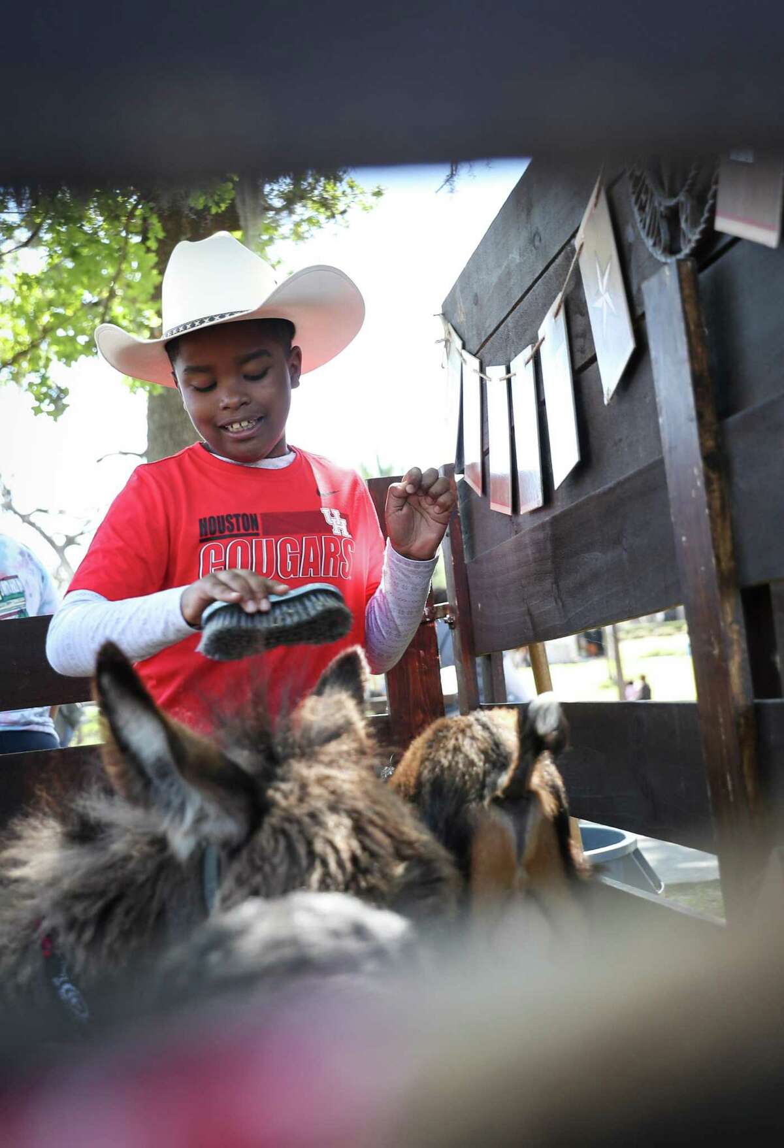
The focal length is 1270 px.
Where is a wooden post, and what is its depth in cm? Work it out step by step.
Position in the image: (707, 572)
Edges: (670, 264), (744, 916)
Size in pixels = sqrt((744 - 670)^2 + (916 - 264)^2) = 656 px
True size: about 71.5 cm
Distance from the camera = focal length * true size / size in pixels = 1270 * 71.5 / 656 = 138.4 cm
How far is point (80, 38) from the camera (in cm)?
76.7
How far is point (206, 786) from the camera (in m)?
1.042
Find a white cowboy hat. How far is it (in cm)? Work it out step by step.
Position in the image: (233, 300)
Edges: (95, 330), (359, 295)
Size in pixels = sqrt((359 - 95)^2 + (330 - 295)^2) = 266 px
True size: about 37.9 cm
Distance from the camera = focal length * true size / size in pixels = 1270 * 37.9 / 266 = 181.0 cm
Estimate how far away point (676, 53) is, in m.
0.795
